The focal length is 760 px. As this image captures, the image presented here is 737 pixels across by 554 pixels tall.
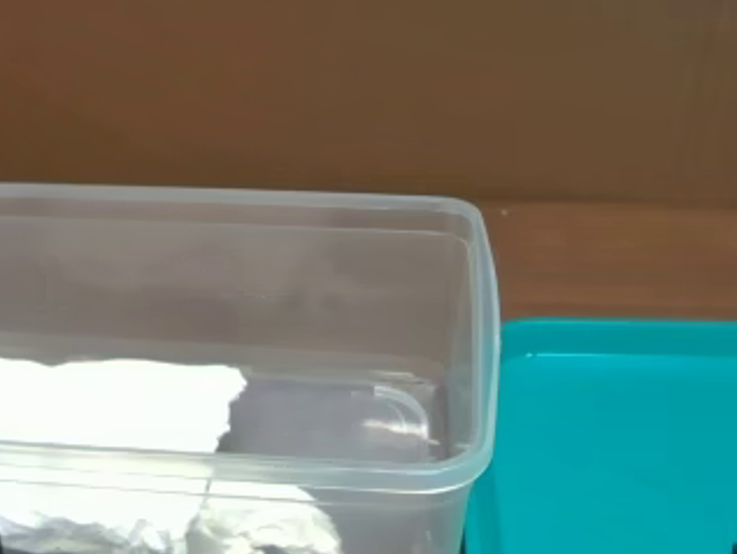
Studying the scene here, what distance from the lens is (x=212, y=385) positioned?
1.081 ft

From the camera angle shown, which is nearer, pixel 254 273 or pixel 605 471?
pixel 605 471

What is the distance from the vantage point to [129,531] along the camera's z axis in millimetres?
232

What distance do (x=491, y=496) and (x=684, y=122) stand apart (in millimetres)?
380

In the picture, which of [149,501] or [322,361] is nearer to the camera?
[149,501]

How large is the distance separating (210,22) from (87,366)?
333 millimetres

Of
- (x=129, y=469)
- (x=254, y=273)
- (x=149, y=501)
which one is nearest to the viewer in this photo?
(x=129, y=469)

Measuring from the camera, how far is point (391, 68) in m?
0.58

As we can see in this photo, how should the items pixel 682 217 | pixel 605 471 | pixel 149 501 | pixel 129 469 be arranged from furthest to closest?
pixel 682 217
pixel 605 471
pixel 149 501
pixel 129 469

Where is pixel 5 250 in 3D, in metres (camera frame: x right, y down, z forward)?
(-0.186, -0.014, 0.386)

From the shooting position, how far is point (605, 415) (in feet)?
1.22

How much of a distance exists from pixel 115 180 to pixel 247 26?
0.19 meters

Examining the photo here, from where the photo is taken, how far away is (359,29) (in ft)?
1.87

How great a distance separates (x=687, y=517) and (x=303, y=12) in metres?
0.43

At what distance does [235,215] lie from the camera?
1.185 feet

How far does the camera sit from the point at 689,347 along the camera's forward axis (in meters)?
0.41

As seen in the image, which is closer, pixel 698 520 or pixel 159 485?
pixel 159 485

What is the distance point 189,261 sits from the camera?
0.38 m

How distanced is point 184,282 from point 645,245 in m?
0.33

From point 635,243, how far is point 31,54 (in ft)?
1.63

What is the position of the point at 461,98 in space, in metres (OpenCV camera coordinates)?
(0.072, -0.137, 0.587)

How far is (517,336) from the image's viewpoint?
41.7 centimetres

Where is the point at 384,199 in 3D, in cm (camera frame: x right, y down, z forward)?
(0.8, -3.6, 35.2)
